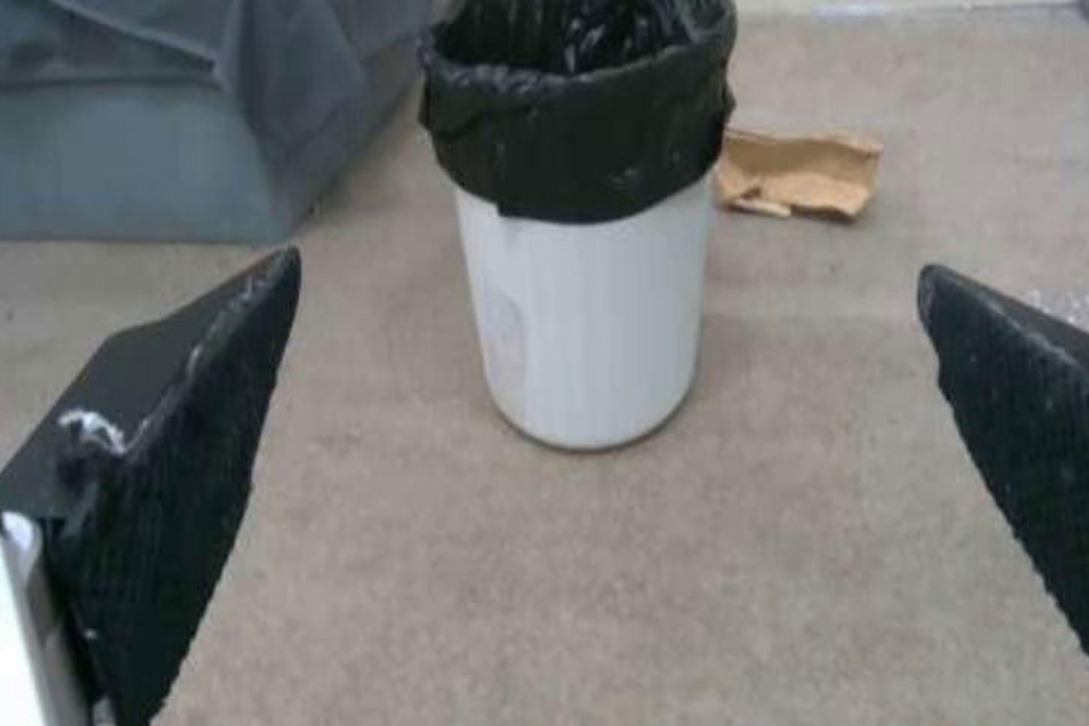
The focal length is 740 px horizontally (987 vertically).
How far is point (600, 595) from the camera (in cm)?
51.7
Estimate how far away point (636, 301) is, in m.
0.564
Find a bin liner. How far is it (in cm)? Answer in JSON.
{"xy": [576, 97], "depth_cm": 48.1}
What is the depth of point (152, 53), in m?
0.852
